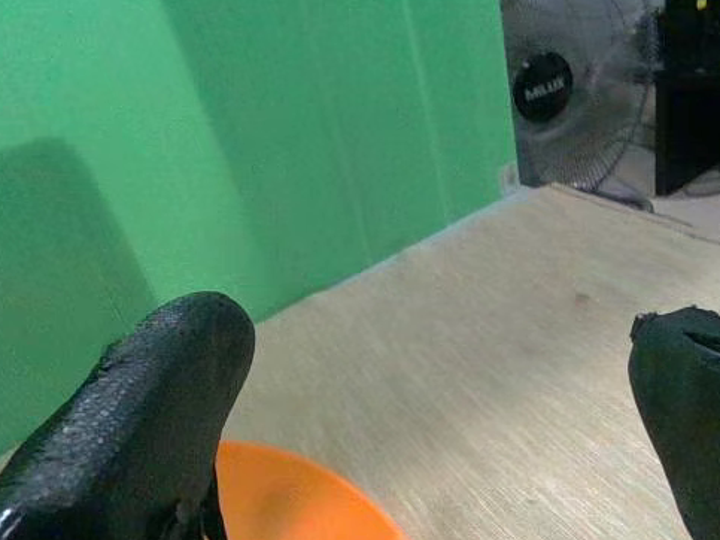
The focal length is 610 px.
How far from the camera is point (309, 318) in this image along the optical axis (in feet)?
1.564

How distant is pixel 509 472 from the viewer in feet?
0.980

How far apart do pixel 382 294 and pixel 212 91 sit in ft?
0.637

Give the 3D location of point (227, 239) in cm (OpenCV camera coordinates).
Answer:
(-9.6, -2.2, 44.7)

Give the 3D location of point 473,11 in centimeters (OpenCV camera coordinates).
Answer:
(9.0, -20.5, 47.8)

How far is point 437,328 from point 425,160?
0.510ft

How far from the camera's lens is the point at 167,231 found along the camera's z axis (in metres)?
0.426

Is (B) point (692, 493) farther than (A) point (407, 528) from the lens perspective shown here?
No

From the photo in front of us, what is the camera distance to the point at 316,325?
466 millimetres

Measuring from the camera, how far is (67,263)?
403mm

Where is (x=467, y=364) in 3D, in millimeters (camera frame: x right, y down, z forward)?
(68, 60, 381)

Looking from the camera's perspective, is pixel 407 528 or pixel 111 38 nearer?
pixel 407 528

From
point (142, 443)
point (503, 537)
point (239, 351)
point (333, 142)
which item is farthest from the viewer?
point (333, 142)

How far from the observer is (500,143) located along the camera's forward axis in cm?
53.5

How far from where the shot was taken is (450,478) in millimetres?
307

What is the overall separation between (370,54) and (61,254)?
0.254 metres

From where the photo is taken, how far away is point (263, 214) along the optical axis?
1.487 ft

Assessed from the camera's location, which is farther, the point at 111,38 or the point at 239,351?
the point at 111,38

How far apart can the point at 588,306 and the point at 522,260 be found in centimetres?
8.1

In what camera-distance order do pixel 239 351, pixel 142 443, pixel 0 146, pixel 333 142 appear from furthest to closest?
pixel 333 142, pixel 0 146, pixel 239 351, pixel 142 443

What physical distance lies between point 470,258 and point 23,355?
0.329 metres

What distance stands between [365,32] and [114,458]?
0.427 meters

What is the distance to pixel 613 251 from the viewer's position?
1.469 feet
